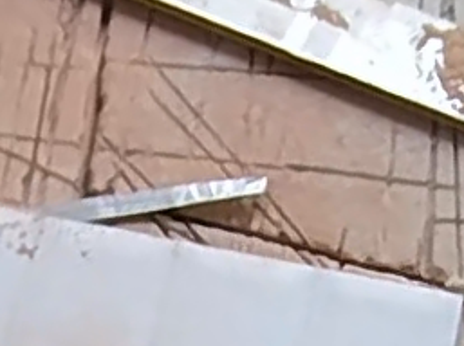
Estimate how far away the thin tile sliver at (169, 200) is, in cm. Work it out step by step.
Edges: (51, 215), (267, 186)
Real span ≈ 9.9 cm
Span in the image = sqrt((267 - 51)^2 + (215 - 186)^2) = 218 px
Focal length ≈ 1020 px
Depth = focal length * real span / span in the image = 1020 * 9.9 / 218 = 46.3 cm
